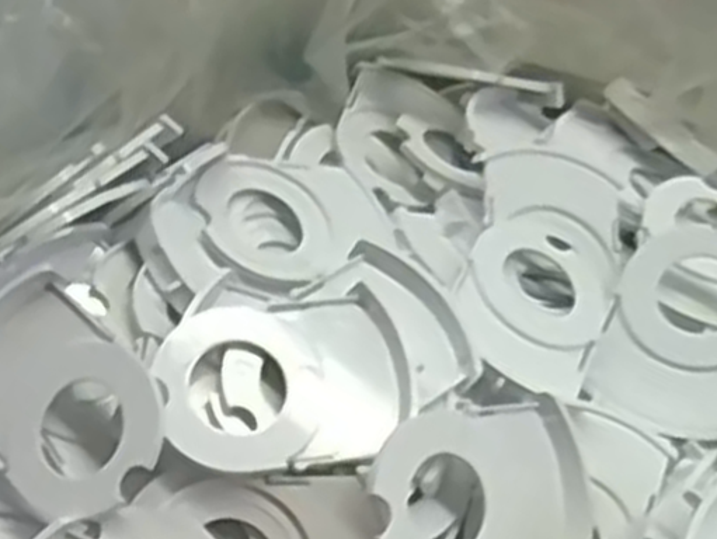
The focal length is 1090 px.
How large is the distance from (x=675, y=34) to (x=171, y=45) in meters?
0.196

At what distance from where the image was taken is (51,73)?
1.306 ft

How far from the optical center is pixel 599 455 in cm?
35.8

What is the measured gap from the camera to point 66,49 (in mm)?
400

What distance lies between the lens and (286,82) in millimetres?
455

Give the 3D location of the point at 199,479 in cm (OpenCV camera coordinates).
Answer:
(-4.8, 6.3, 32.2)

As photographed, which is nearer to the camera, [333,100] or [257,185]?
[257,185]

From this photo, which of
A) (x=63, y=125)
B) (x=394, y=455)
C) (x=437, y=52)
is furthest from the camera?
(x=437, y=52)

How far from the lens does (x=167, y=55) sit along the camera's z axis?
0.432 meters

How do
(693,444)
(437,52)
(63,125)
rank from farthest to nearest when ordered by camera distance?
(437,52) → (63,125) → (693,444)

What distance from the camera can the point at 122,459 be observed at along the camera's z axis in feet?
1.033

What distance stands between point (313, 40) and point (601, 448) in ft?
0.658

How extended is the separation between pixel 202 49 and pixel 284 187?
0.080 m

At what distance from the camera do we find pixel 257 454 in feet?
1.049

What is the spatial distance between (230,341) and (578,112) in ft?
0.713

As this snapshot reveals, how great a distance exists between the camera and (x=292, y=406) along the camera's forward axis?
0.328 meters

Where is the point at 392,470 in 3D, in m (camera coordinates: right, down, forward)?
(0.010, 0.058, 0.313)

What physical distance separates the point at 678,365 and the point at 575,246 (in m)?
0.059

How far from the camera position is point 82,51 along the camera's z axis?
0.405m

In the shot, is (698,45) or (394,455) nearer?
(394,455)

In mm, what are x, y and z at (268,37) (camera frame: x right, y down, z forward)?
(-37, -94, 445)

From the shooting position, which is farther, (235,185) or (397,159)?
(397,159)

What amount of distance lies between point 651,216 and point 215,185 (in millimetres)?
173
